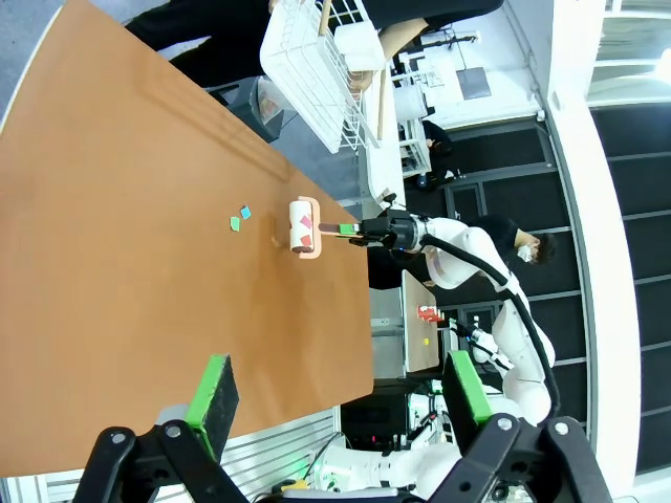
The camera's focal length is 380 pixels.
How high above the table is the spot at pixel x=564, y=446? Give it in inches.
16.8
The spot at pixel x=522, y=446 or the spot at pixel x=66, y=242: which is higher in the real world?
spot at pixel x=522, y=446
